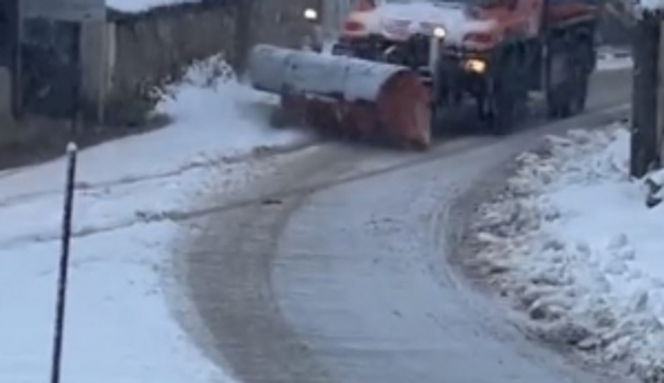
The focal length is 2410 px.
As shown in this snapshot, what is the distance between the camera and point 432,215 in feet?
68.9

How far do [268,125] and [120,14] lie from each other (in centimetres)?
201

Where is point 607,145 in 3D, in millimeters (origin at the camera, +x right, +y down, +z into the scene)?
(3004, -506, 26177)

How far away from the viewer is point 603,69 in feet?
115

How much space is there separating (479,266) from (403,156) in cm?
614

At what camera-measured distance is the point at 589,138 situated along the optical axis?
88.3ft

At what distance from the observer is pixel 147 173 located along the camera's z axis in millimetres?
22176

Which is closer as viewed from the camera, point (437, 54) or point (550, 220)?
point (550, 220)

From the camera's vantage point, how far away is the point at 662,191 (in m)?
20.6

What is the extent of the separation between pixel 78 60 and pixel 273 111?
8.21 feet

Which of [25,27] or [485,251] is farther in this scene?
[25,27]

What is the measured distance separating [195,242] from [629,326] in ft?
14.4

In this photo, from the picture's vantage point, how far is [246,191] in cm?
2164

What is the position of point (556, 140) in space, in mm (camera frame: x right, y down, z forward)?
(2482, -562, 26573)

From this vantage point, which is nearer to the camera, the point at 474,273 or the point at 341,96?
the point at 474,273

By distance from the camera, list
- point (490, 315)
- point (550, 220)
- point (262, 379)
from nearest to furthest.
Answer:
point (262, 379), point (490, 315), point (550, 220)

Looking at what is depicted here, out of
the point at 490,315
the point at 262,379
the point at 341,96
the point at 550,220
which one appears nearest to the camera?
the point at 262,379

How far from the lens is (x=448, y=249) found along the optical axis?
1937 cm

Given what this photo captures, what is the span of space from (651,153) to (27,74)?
6.92 metres

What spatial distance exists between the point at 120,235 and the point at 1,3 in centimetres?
700

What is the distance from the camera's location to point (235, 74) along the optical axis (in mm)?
29209

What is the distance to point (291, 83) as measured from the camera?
83.3 feet

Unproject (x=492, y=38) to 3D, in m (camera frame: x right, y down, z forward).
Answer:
(1.73, -1.65, 25.96)
